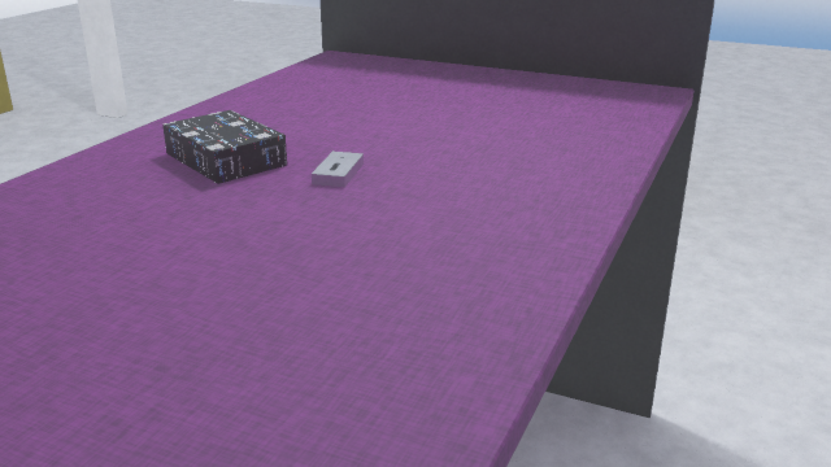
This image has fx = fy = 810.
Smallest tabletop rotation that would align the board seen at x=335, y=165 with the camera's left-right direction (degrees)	77 degrees
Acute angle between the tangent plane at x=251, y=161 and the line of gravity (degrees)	0 degrees
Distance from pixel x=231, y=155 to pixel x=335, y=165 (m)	0.13 metres
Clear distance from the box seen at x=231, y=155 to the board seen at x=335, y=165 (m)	0.05 metres
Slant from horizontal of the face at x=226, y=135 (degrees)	0 degrees
